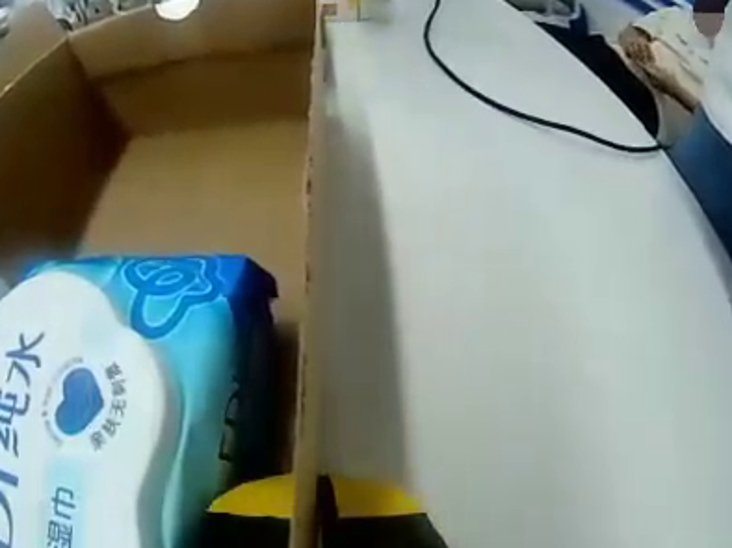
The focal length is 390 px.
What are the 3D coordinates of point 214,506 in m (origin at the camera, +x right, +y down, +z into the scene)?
(-0.032, 0.052, 0.071)

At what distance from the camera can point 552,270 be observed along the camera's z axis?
0.577ft

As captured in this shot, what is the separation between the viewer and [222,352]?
0.09 meters

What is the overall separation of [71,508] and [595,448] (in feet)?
0.57

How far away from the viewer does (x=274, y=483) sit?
8.5 centimetres

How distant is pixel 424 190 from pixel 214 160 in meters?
0.12

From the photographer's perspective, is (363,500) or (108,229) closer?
(363,500)

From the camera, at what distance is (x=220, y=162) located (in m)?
0.20

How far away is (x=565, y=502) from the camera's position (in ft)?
0.38

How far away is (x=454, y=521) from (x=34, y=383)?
135 mm

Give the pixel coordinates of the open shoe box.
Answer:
[311,318]

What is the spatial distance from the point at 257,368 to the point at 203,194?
0.389 feet

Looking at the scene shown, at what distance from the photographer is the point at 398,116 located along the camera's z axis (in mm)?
242

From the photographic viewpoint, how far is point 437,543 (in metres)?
0.07

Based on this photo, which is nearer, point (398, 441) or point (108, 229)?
point (398, 441)

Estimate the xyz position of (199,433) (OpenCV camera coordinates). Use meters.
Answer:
(-0.037, 0.036, 0.077)

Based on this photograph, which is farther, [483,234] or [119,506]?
[483,234]

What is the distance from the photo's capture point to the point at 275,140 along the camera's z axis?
0.708ft
